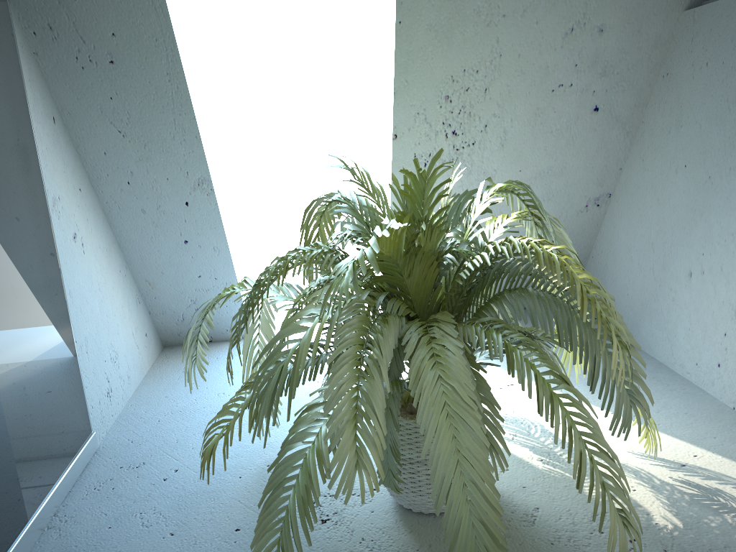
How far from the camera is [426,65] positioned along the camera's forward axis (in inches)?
81.7

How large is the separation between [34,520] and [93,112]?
1229 millimetres

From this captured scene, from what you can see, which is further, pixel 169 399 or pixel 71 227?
pixel 169 399

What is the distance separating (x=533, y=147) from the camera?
240cm

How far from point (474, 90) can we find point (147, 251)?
1415mm

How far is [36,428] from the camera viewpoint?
5.49 feet

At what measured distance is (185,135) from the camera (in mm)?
2166

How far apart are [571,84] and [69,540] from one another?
6.75 feet

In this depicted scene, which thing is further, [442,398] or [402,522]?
[402,522]

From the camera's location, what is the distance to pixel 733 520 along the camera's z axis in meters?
1.47

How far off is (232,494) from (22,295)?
0.77 metres

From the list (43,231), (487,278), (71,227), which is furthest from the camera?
(71,227)

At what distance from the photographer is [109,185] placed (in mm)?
2286

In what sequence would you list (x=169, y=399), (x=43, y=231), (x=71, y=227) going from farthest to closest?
(x=169, y=399) > (x=71, y=227) > (x=43, y=231)

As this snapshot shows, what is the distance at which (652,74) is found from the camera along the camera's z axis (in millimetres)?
2212

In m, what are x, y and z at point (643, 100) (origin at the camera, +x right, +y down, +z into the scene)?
(0.99, -0.63, 2.29)

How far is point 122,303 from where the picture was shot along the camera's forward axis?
2.50 meters

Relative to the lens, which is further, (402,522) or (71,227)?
(71,227)

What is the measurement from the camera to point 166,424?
7.26ft

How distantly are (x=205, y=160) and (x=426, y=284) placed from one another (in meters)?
1.15

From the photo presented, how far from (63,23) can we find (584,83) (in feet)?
5.47

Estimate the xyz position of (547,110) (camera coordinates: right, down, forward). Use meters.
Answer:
(0.64, -0.59, 2.27)

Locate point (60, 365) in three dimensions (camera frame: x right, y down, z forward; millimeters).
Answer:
(-899, 262, 1864)
